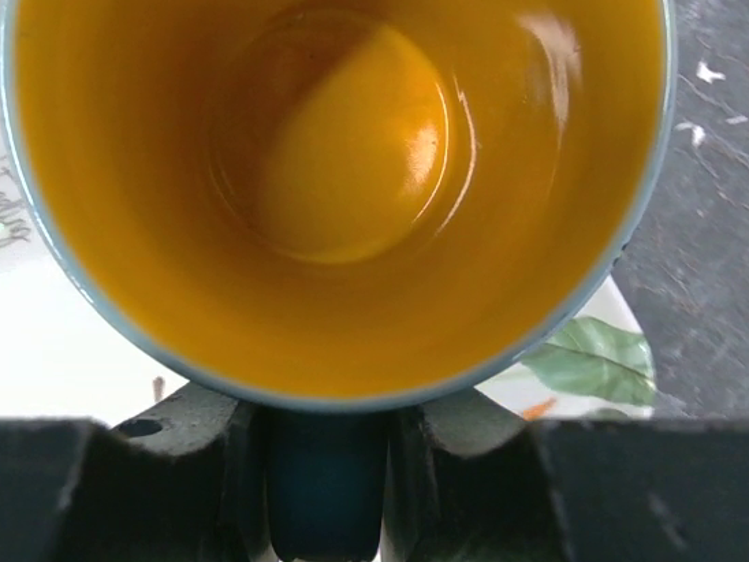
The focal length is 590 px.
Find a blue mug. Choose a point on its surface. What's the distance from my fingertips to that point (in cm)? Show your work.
Where the fingertips would meet: at (328, 314), depth ~ 15.0 cm
Blue mug: at (334, 178), depth ~ 14.6 cm
Ahead = object depth - fingertip depth = 14.6 - 15.0 = -0.4 cm
Right of the fingertips ~ 0.1 cm
Down from the fingertips ~ -3.4 cm
Straight-line distance = sqrt(ahead**2 + right**2 + down**2) = sqrt((-0.4)**2 + 0.1**2 + (-3.4)**2) = 3.4 cm
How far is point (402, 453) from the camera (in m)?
0.09
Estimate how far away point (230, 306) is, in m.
0.10
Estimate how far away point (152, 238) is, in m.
0.10
